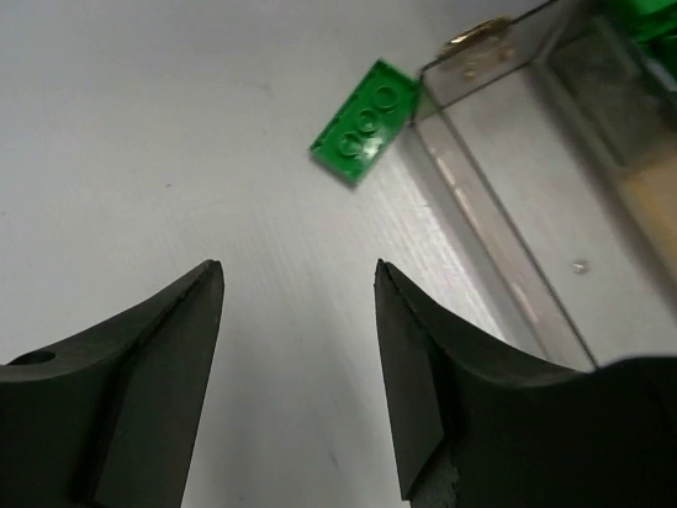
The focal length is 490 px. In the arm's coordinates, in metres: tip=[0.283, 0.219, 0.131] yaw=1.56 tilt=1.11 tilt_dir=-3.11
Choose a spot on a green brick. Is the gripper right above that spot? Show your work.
Green brick: pixel (382, 101)
Spot straight below the gripper: (323, 295)
Offset right in the picture ≈ 0.033 m
Offset up in the picture ≈ 0.104 m
Picture right, in the arm's axes = (cos(yaw), sin(yaw)) = (cos(1.56), sin(1.56)) = (0.011, 1.000)
Picture up, in the arm's axes = (-sin(yaw), cos(yaw)) = (-1.000, 0.011)
Move = offset right * picture right + offset up * picture up = 0.033 * (0.011, 1.000) + 0.104 * (-1.000, 0.011) = (-0.104, 0.034) m
Target = tip + move = (0.283, 0.219) + (-0.104, 0.034) = (0.179, 0.253) m
Distance to move = sqrt((-0.104)^2 + 0.034^2) = 0.109 m
Lined up (within 0.02 m)? 0.109 >= 0.02, so no
